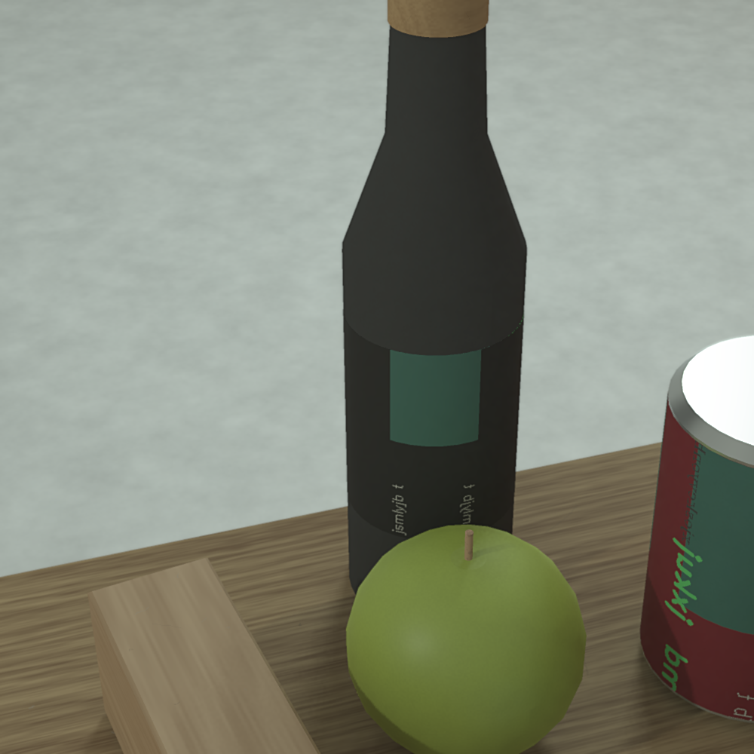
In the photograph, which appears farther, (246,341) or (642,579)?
(246,341)

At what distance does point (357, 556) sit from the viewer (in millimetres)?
548

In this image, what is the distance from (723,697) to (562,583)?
7.1cm

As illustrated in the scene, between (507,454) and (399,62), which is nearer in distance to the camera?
(399,62)

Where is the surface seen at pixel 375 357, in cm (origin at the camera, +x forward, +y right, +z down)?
(49.1, 0.0, -0.6)

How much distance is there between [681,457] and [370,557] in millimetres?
125

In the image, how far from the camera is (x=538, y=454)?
1837 mm

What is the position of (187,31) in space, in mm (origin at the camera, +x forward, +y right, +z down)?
(3021, -374, -682)

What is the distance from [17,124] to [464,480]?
7.501 feet

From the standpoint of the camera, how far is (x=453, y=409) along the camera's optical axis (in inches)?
19.46

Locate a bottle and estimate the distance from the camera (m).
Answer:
(432, 298), 0.471 m

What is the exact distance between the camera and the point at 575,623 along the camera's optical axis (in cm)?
47.2

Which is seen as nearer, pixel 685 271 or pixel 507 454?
pixel 507 454

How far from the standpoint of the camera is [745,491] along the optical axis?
0.454 meters

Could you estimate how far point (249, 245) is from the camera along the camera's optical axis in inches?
89.77

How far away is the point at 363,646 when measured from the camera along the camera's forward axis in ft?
1.537

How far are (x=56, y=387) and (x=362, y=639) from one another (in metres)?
1.550

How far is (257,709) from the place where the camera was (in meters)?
0.439
